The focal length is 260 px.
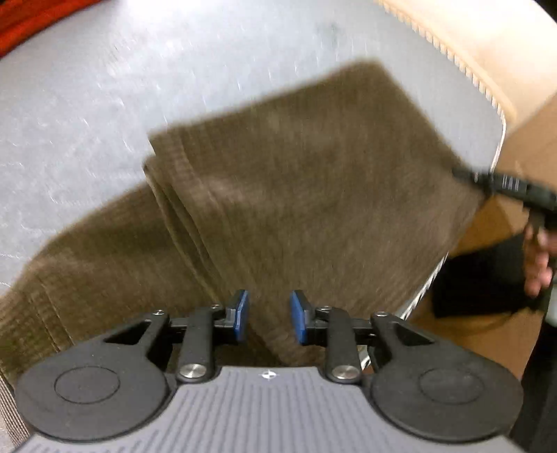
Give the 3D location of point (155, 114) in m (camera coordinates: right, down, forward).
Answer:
(-0.148, -0.157, 0.282)

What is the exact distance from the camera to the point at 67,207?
0.708 ft

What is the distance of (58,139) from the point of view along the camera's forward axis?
0.243m

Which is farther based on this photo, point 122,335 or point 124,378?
point 122,335

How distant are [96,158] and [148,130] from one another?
0.071m

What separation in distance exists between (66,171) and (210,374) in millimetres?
304

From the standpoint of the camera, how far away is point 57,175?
226mm

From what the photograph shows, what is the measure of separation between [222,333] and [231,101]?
309 mm

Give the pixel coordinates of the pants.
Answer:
(296, 181)

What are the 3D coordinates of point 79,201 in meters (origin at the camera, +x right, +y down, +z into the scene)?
(-0.206, -0.039, 0.221)

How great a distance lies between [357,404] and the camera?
0.052 meters

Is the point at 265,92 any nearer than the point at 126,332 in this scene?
No

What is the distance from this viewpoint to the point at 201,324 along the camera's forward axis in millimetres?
93

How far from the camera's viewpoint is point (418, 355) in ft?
0.214

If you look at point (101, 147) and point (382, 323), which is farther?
point (101, 147)

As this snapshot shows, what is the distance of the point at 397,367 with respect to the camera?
0.203ft

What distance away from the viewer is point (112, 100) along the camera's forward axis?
27.9 centimetres

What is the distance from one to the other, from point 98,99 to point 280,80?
276 millimetres
